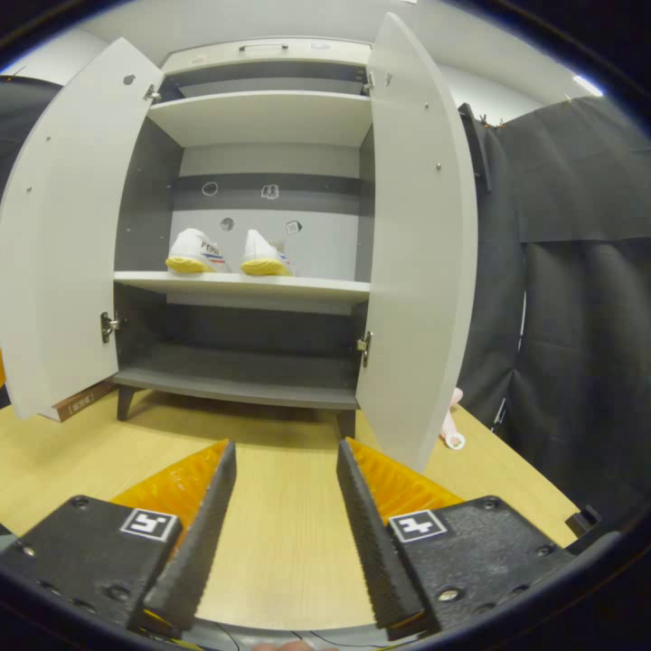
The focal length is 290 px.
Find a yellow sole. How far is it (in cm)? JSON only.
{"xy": [259, 268], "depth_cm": 37.4}
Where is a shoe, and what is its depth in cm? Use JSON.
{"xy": [195, 256], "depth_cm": 37.1}
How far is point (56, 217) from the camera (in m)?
0.254
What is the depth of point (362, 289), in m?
0.382
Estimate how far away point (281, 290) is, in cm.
45.1
